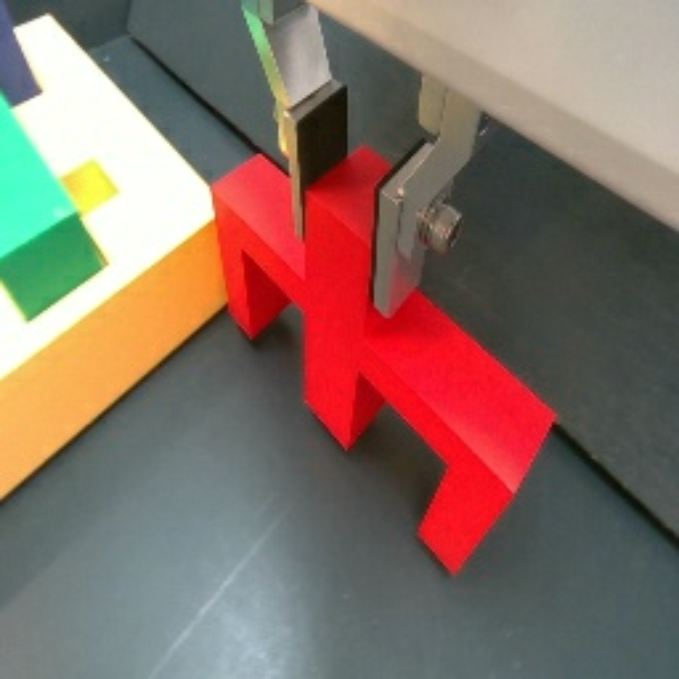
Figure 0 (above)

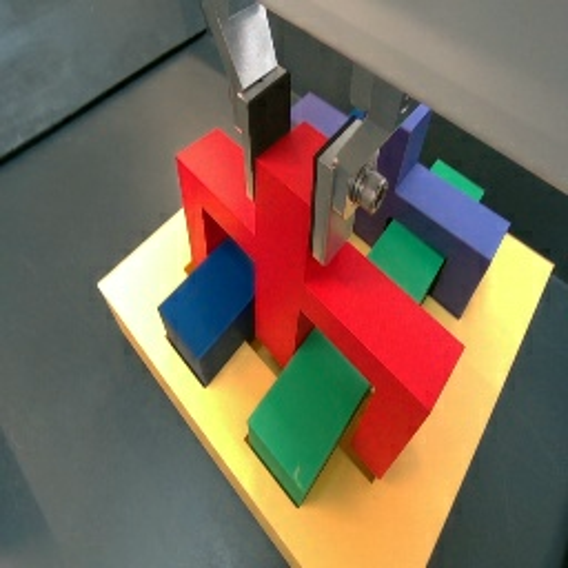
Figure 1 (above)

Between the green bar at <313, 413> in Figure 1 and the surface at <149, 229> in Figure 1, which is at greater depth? The surface at <149, 229> in Figure 1.
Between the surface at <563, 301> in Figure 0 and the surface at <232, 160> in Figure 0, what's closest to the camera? The surface at <563, 301> in Figure 0.
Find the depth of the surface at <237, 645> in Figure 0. Around 17.4cm.
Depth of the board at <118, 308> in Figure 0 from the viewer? Around 19.5cm.
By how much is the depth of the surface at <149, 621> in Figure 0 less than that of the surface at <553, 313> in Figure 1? 11.7cm.
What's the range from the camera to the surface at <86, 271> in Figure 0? Around 19.0cm.
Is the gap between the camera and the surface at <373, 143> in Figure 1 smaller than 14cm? Yes.
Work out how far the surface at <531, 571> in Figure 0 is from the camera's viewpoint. Around 19.0cm.
